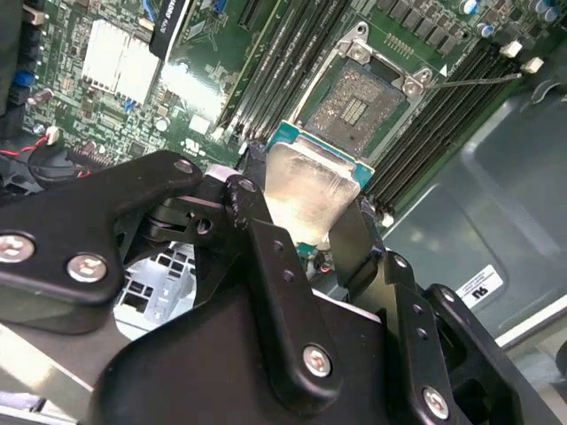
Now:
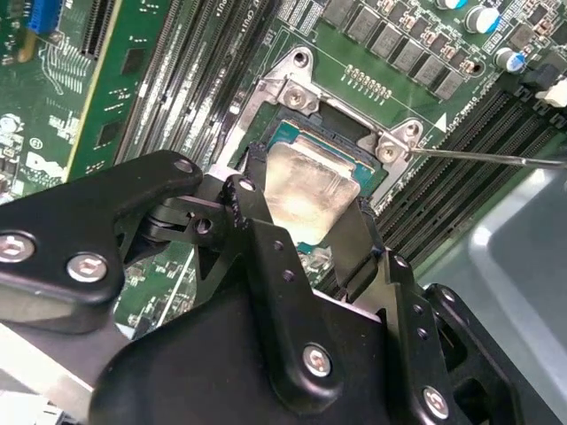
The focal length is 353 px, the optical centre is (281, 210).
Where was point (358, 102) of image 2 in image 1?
[393, 56]
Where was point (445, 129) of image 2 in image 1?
[446, 75]
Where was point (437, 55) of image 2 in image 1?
[441, 27]
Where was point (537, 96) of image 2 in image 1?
[499, 51]
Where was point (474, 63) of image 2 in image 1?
[463, 32]
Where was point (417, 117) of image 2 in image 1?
[429, 66]
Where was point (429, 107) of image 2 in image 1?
[436, 60]
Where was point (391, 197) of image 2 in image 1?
[411, 121]
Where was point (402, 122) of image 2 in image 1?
[419, 69]
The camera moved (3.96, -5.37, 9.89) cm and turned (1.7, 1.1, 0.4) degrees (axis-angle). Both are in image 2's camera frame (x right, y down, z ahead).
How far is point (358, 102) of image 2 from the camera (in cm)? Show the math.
Match in image 1: (393, 56)
Lens distortion: small
Corrected for the turn = (393, 56) rotated by (-1.7, -1.1, -0.4) degrees = (383, 68)
Parallax in y = 68 − 102 = -34 px
Pixels from centre = 68 − 210 = -142 px
Depth = (focal length × move down − pixels from centre × move ahead) ÷ parallax = (353 × (-5.37) − (-142) × 9.89) ÷ (-34) = (-1895.61 − (-1404.38)) ÷ (-34) = -491.23 ÷ (-34) = 14.4 cm
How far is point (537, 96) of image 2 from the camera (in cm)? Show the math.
Match in image 1: (499, 51)
Lens distortion: small
Corrected for the turn = (499, 51) rotated by (-1.7, -1.1, -0.4) degrees = (486, 64)
Parallax in x = 486 − 537 = -51 px
Pixels from centre = 486 − 281 = 205 px
Depth = (focal length × move right − pixels from centre × move ahead) ÷ parallax = (353 × 3.96 − 205 × 9.89) ÷ (-51) = (1397.88 − 2027.45) ÷ (-51) = -629.57 ÷ (-51) = 12.3 cm
